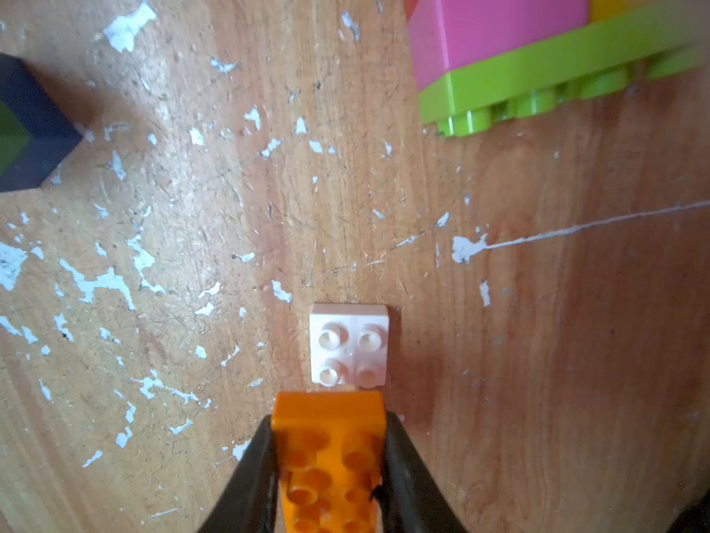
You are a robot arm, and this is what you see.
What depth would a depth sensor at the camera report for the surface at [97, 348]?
About 13.5 centimetres.
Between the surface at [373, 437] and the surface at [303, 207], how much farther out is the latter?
The surface at [303, 207] sits 3.3 centimetres further back.
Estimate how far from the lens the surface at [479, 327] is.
The surface at [479, 327] sits about 13.4 centimetres away.
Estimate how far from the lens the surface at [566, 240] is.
Looks like 12.3 centimetres.
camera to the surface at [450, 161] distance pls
Looks like 11.2 centimetres.
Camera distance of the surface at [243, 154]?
Maybe 10.9 centimetres.
